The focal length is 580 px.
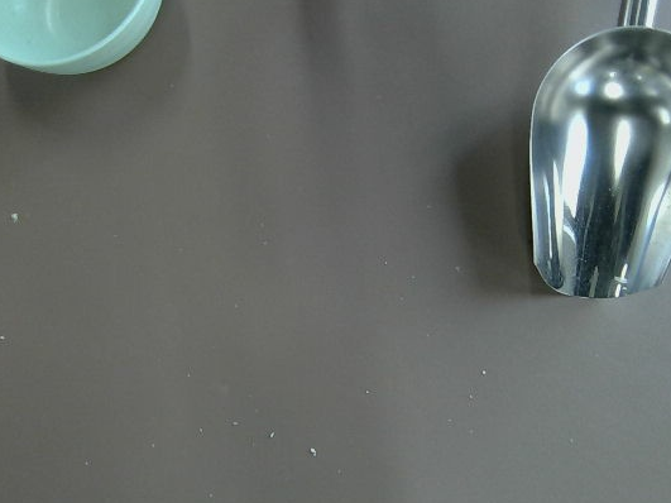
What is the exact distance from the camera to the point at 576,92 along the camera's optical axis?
334 millimetres

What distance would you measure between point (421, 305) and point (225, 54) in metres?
0.210

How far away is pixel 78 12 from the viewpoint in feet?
1.289

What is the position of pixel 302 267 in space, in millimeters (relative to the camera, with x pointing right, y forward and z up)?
(-21, 369, -10)

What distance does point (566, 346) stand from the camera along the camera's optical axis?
34.7 centimetres

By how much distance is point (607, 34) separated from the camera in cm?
31.8

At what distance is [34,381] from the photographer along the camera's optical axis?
0.380 metres

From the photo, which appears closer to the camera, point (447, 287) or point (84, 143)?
point (447, 287)

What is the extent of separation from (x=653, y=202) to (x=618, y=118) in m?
0.052

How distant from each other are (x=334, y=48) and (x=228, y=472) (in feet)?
0.914

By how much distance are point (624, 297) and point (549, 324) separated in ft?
0.150

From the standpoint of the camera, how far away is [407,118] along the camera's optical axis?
0.373 m

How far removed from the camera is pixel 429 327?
357mm

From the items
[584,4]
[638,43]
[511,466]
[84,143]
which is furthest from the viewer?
[84,143]

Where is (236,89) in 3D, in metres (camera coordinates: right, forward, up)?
(-0.066, 0.387, 0.108)

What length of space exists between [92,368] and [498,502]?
0.868 ft

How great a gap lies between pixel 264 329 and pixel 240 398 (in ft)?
0.150

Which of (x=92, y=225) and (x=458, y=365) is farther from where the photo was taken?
(x=92, y=225)

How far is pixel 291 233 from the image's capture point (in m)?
0.373

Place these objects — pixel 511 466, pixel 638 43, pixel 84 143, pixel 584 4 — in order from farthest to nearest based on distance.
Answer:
pixel 84 143, pixel 584 4, pixel 511 466, pixel 638 43

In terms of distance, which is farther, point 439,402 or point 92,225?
point 92,225

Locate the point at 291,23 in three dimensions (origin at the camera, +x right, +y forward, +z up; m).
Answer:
(-0.029, 0.388, 0.152)

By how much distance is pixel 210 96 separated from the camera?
0.389 meters
